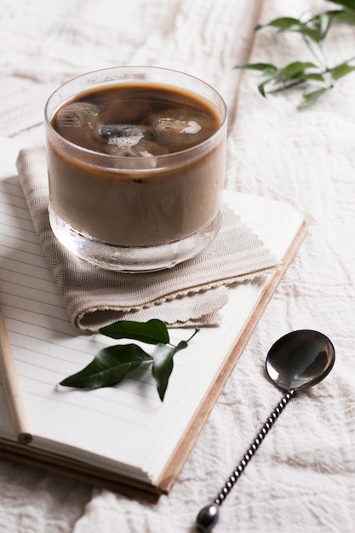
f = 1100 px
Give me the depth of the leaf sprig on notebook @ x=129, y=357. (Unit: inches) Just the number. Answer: 19.2
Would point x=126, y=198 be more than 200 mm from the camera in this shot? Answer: Yes
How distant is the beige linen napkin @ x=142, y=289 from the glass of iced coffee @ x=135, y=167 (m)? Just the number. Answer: 0.066
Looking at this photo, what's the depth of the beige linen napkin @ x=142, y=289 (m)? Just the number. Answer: 0.526
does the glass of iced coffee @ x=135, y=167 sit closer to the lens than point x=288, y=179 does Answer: Yes
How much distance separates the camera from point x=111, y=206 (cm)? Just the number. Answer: 50.3
